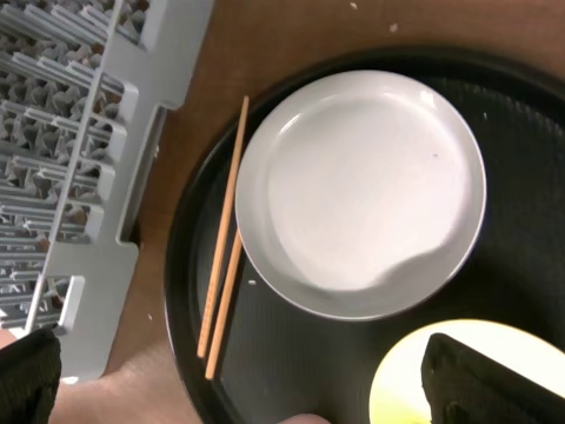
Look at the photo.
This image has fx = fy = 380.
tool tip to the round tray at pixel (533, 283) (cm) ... 23.5
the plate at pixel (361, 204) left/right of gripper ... right
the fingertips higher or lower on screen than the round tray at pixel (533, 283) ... lower
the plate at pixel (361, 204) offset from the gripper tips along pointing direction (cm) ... 20.3
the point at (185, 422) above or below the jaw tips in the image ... below
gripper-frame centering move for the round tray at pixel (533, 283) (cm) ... right: 18.5 / down: 6.9
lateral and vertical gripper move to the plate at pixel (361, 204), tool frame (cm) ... right: 9.5 / down: 4.8
